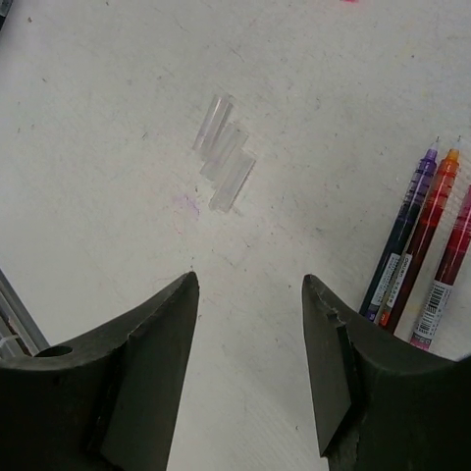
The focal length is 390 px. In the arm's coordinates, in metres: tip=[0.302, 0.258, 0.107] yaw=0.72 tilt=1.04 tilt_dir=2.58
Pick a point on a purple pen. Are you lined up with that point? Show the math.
Purple pen: pixel (407, 229)
Going straight down, the gripper lands at: (321, 280)
Error right in the image ≈ 0.051 m
Error up in the image ≈ 0.027 m
Image right, in the arm's axes = (cos(yaw), sin(yaw)) = (cos(0.72), sin(0.72)) = (0.752, 0.659)
Image up, in the arm's axes = (-sin(yaw), cos(yaw)) = (-0.659, 0.752)
Move = error right × image right + error up × image up = 0.051 × (0.752, 0.659) + 0.027 × (-0.659, 0.752) = (0.021, 0.054) m
Target = tip + move = (0.302, 0.258) + (0.021, 0.054) = (0.323, 0.312) m
Distance to move = √(0.021² + 0.054²) = 0.058 m
Lined up (within 0.02 m)? 0.058 ≥ 0.02, so no
